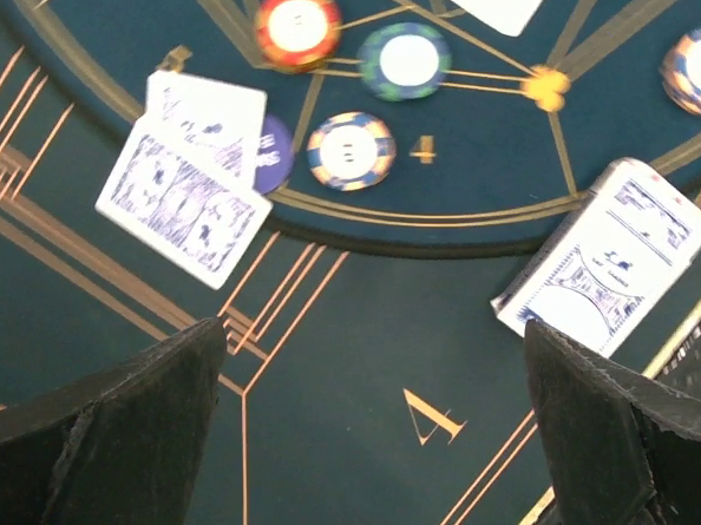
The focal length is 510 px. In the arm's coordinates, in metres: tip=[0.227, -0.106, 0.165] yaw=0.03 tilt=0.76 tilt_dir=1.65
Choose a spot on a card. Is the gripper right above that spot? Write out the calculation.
Card: pixel (172, 197)
Going straight down, the gripper lands at: (396, 265)
Gap right in the picture ≈ -0.129 m
Gap up in the picture ≈ 0.038 m
Picture right, in the arm's axes = (cos(yaw), sin(yaw)) = (cos(0.03), sin(0.03)) = (1.000, 0.030)
Picture up, in the arm's axes = (-sin(yaw), cos(yaw)) = (-0.030, 1.000)
Move = gap right * picture right + gap up * picture up = -0.129 * (1.000, 0.030) + 0.038 * (-0.030, 1.000) = (-0.130, 0.034) m
Target = tip + move = (0.227, -0.106) + (-0.130, 0.034) = (0.097, -0.072) m
Distance to move = sqrt((-0.130)^2 + 0.034^2) = 0.134 m
Lined up (within 0.02 m)? 0.134 >= 0.02, so no
